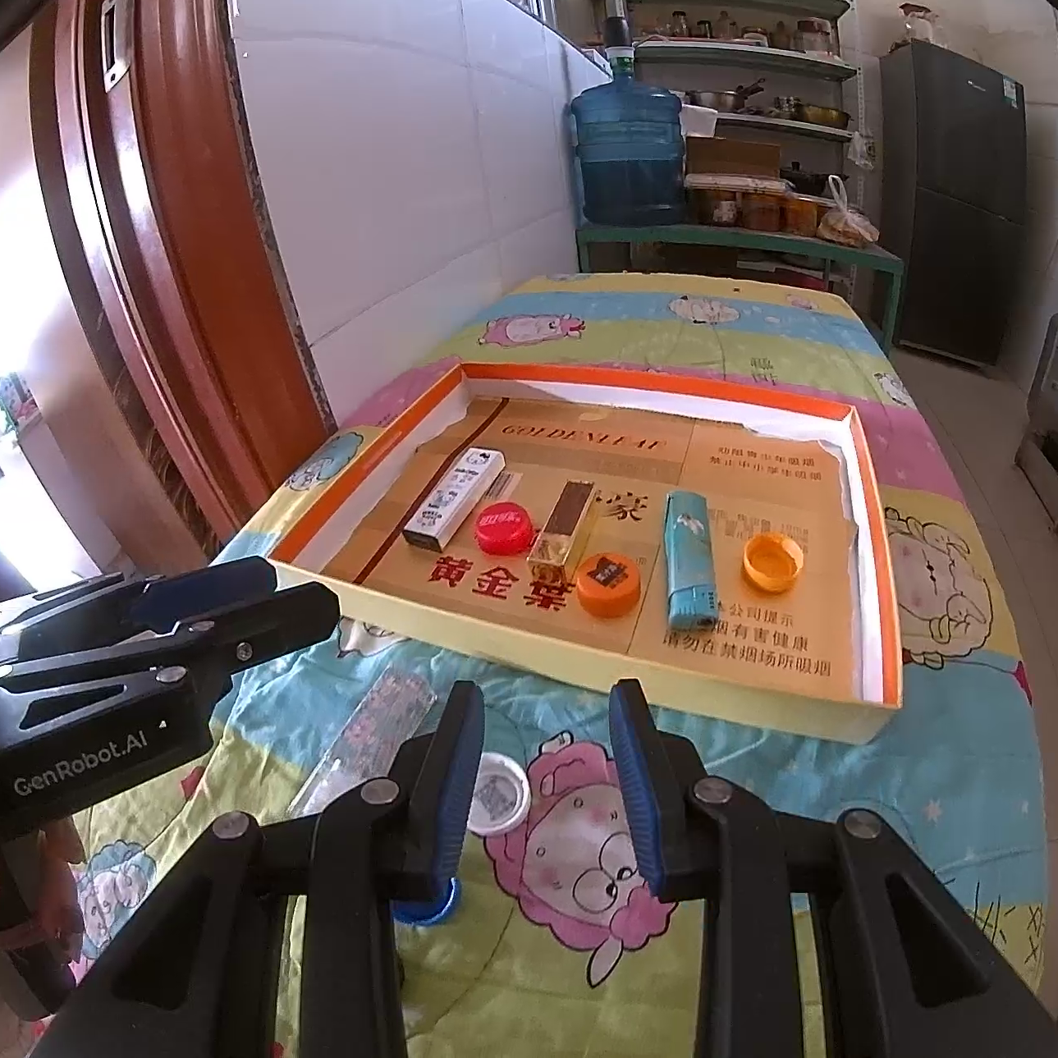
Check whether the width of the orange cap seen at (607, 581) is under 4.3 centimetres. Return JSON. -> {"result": true}
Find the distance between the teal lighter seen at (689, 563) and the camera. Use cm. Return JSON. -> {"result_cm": 22.7}
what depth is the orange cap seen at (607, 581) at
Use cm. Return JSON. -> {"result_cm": 22.7}
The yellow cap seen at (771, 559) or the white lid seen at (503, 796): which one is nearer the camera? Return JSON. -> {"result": "white lid"}
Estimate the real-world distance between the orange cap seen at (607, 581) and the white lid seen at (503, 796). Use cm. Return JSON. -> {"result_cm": 10.4}
